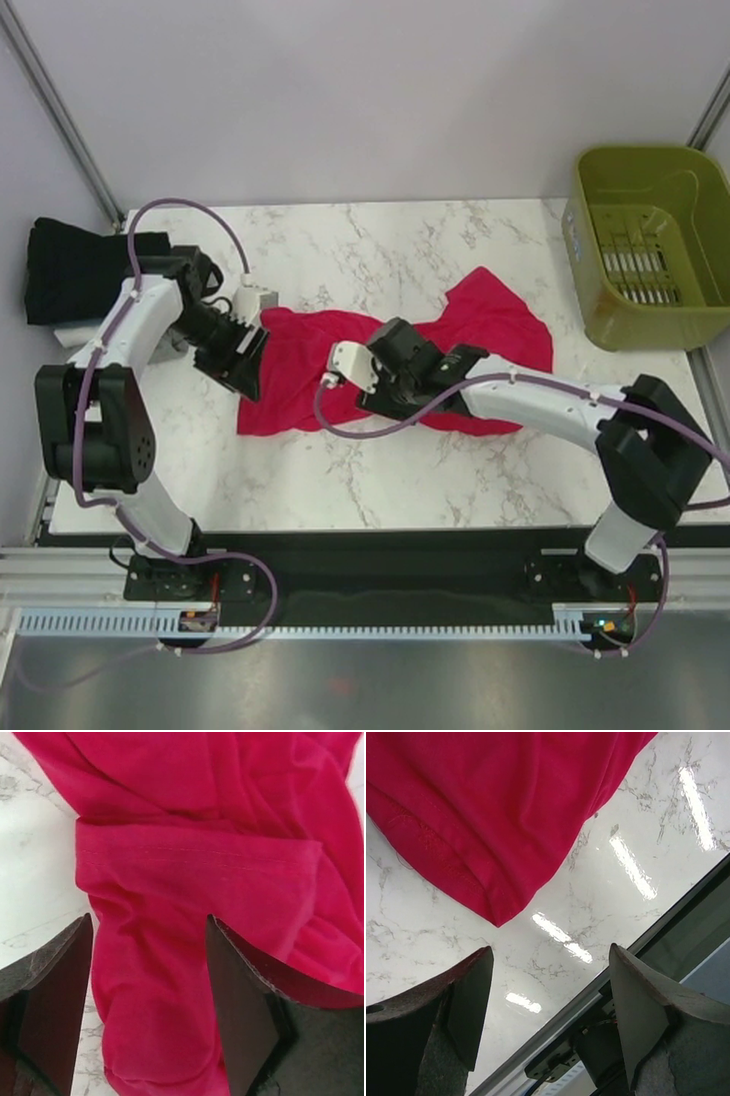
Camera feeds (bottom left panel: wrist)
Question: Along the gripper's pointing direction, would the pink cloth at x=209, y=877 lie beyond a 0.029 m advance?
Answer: Yep

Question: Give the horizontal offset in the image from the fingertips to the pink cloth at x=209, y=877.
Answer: Just about 3.4 cm to the right.

